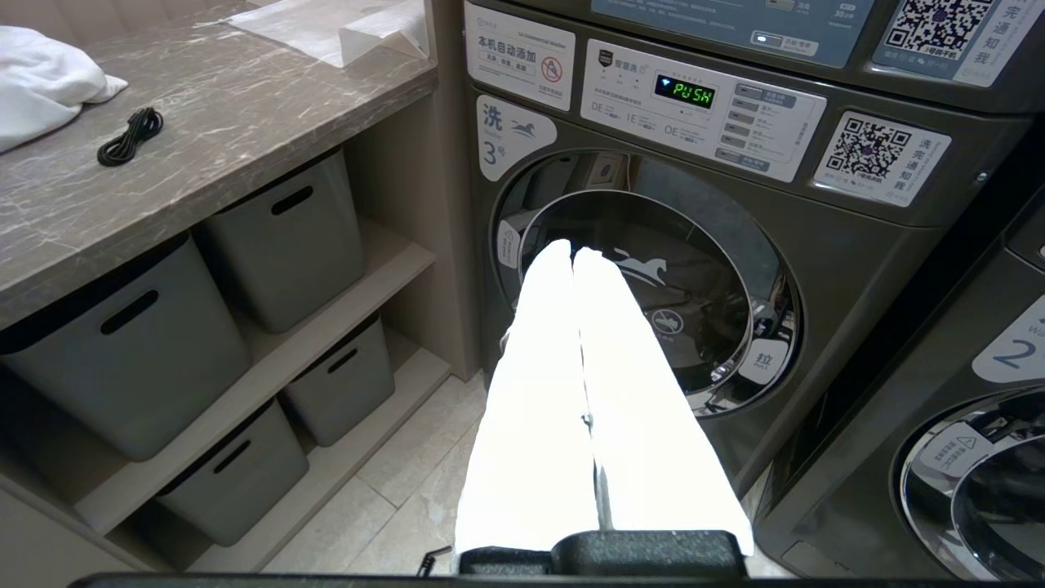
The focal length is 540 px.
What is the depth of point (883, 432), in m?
0.78
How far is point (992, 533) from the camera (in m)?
0.76
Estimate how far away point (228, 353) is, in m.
0.87
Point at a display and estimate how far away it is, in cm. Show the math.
Position in the image: (673, 88)
Edges: (656, 84), (712, 99)
Size in pixels = √((712 - 656)² + (99 - 84)²) = 58 px
Actual size ≈ 6.7 cm
Distance from the camera = focal length × actual size / size in pixels = 540 × 6.7 / 58 = 62.4 cm
